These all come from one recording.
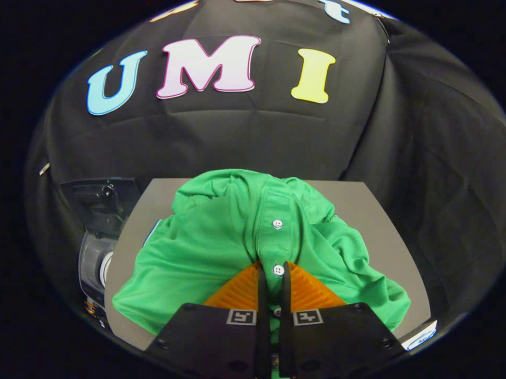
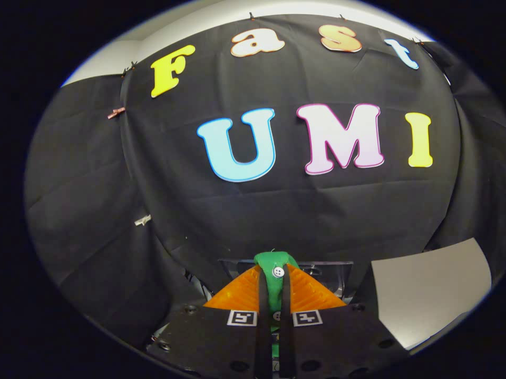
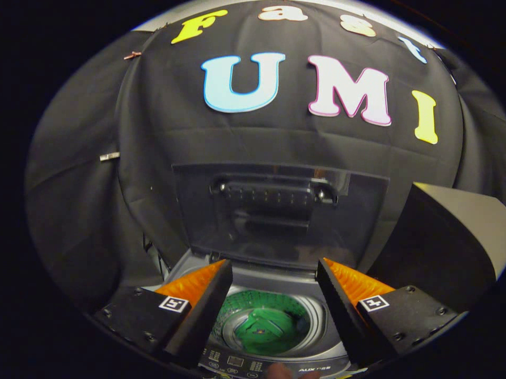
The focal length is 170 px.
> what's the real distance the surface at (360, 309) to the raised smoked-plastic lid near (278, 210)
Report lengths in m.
0.22
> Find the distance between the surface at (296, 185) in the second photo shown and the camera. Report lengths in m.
0.68
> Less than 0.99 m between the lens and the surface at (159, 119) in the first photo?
yes
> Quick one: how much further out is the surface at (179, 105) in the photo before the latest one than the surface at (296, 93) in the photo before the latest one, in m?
0.10
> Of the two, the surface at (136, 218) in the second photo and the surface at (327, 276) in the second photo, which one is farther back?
surface at (136, 218) in the second photo
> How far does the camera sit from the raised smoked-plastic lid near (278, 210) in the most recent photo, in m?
0.27
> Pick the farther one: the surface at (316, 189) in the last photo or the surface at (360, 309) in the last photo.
surface at (316, 189) in the last photo
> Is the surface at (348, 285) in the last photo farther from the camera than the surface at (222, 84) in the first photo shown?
no
